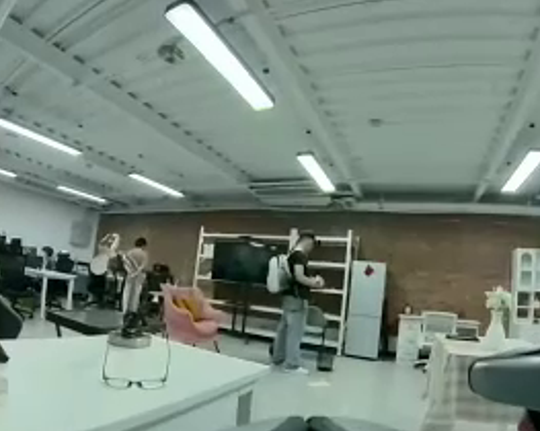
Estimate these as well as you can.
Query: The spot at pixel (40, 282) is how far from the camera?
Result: Roughly 472 cm.
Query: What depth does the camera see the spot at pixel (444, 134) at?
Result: The depth is 322 cm.
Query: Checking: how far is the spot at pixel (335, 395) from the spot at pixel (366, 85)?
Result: About 293 cm.
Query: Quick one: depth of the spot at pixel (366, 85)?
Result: It's about 271 cm away.
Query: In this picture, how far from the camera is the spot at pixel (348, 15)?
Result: Somewhere near 199 cm.
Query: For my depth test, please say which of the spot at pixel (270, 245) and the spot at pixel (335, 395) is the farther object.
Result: The spot at pixel (270, 245) is further.
